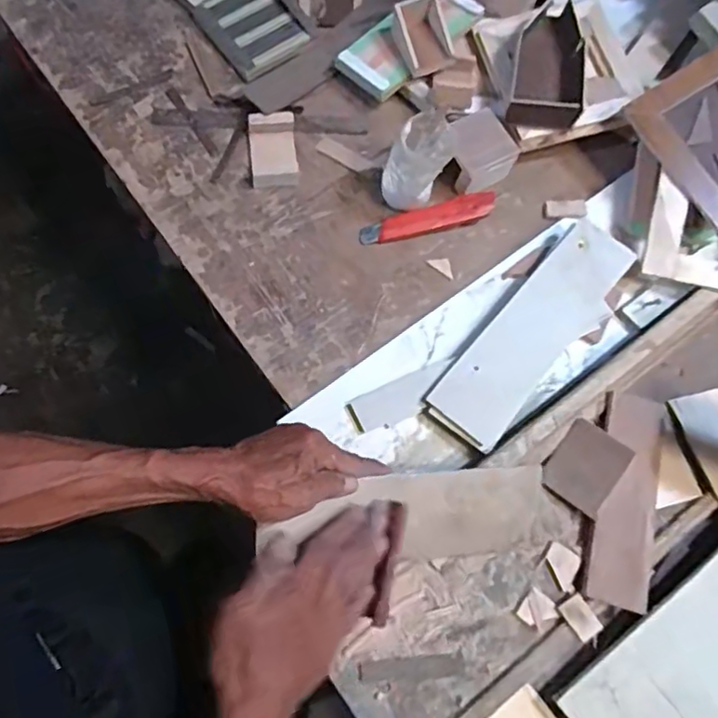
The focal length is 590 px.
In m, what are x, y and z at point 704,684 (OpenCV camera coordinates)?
(0.278, 0.264, 0.531)

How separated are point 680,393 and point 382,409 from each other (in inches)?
11.27

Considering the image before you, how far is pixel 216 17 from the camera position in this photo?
0.68 metres

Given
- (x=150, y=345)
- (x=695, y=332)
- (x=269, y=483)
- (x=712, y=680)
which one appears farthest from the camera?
(x=150, y=345)

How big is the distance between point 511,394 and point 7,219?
1.41m

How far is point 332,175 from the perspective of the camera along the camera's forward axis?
0.66 metres

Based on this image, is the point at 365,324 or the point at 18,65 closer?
the point at 365,324

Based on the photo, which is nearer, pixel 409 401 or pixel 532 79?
pixel 409 401

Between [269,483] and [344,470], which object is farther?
[344,470]

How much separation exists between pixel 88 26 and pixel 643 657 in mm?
874

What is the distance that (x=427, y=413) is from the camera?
0.58 meters

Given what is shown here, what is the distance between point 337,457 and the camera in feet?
1.53

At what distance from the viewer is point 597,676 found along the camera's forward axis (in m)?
0.52

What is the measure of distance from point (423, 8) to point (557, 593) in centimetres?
61.6

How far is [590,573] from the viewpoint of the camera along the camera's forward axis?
55.0cm

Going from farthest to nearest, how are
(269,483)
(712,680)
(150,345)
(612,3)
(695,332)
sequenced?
(150,345) > (612,3) > (695,332) > (712,680) > (269,483)

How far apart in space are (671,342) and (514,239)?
182mm

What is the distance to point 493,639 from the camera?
532 mm

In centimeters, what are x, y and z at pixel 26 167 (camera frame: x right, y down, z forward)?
(-91.3, -52.5, 149.9)

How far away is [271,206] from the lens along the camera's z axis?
63.8 cm

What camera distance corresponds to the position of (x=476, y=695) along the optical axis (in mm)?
516

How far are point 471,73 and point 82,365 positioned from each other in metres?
1.03

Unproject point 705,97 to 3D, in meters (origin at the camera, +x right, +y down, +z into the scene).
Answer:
(0.345, -0.265, 0.624)
